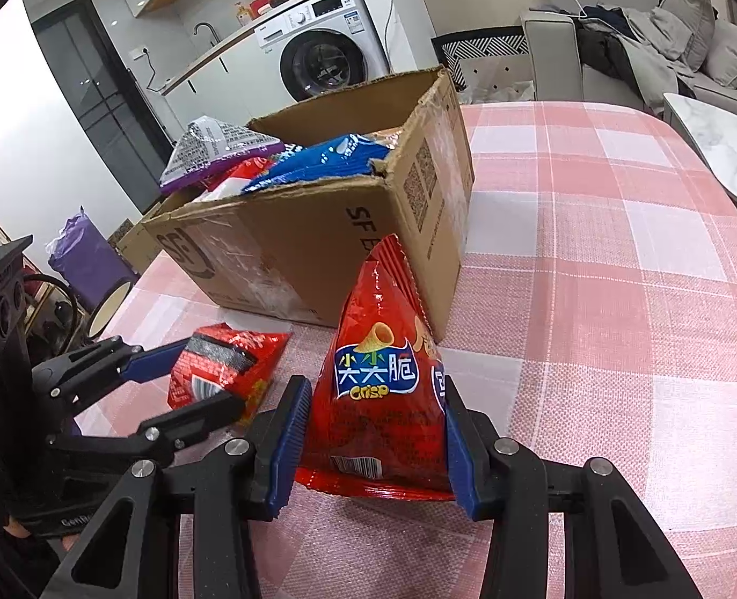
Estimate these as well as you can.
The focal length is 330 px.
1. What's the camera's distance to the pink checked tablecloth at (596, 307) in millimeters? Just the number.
162
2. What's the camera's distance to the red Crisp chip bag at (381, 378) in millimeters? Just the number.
97
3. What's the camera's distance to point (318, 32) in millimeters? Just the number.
1267
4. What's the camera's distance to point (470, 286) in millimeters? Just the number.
206
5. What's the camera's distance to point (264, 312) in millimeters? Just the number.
242
